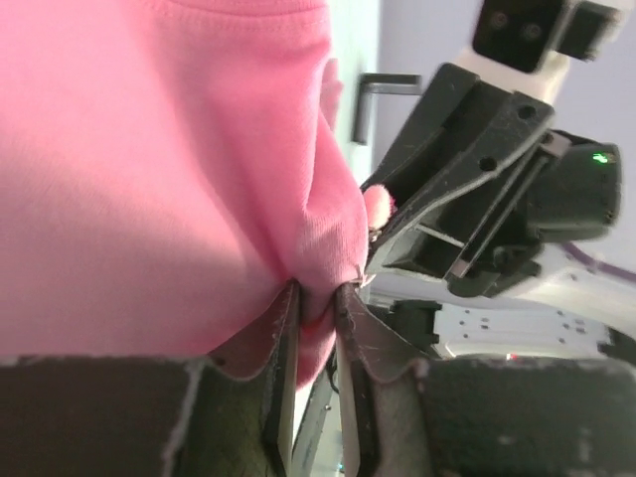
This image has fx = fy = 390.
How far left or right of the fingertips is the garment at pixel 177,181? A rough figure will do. left 4cm
